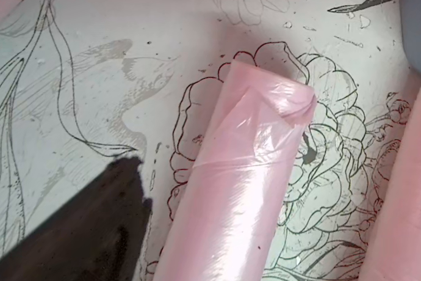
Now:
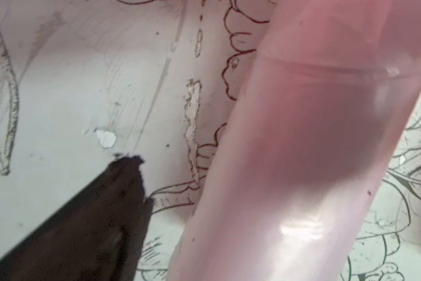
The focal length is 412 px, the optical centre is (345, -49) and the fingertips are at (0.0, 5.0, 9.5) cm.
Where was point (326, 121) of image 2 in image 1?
[229, 195]
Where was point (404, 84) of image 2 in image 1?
[273, 167]
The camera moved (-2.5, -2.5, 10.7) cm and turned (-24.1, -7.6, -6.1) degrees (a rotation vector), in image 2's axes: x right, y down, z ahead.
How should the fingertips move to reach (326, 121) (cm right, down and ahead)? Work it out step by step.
Same point in image 1: (229, 195)
Lens distortion: small, but non-square pixels can throw off triangulation
Estimated depth ≈ 9.5 cm
Right of the camera ≈ -0.4 cm
Down from the camera ≈ 3.6 cm
From the fingertips = (right, down, depth) − fingertips = (-0.4, 3.6, 9.5) − (0.0, 5.0, 9.5) = (-0.4, -1.4, 0.0) cm
Between the fingers? maybe
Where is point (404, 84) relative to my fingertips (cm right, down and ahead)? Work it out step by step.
Same point in image 1: (273, 167)
Lens distortion: small, but non-square pixels can throw off triangulation
Estimated depth ≈ 9.9 cm
Right of the camera ≈ 1.4 cm
Down from the camera ≈ 3.0 cm
From the fingertips = (right, down, depth) − fingertips = (1.4, 3.0, 9.9) − (0.0, 5.0, 9.5) = (1.4, -2.0, 0.4) cm
Between the fingers? maybe
